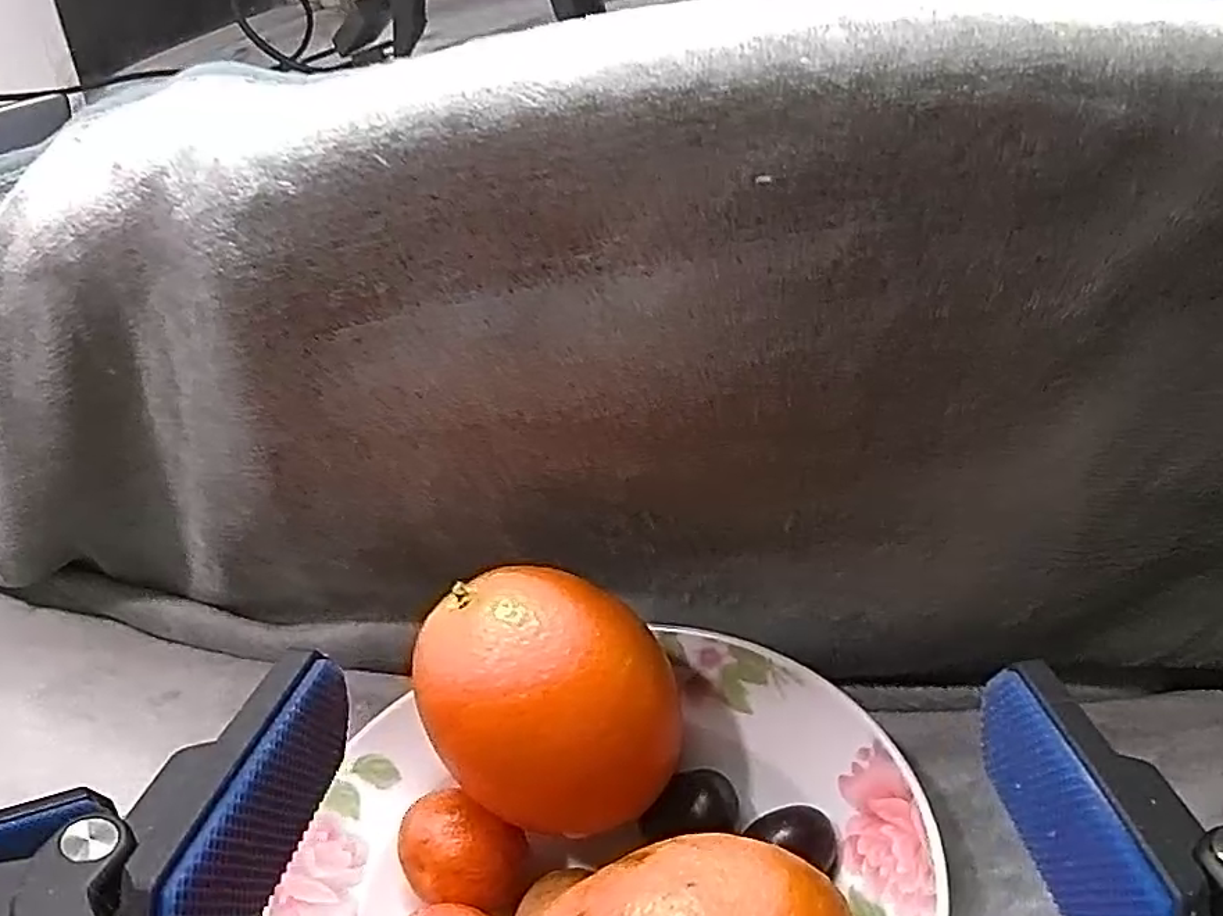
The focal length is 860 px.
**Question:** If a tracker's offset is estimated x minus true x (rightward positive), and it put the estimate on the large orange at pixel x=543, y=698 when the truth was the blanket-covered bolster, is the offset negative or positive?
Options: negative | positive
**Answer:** negative

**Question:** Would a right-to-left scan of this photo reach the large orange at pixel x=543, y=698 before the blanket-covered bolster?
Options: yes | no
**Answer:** no

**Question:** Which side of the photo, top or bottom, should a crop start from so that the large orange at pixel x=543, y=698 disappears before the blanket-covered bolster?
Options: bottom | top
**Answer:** bottom

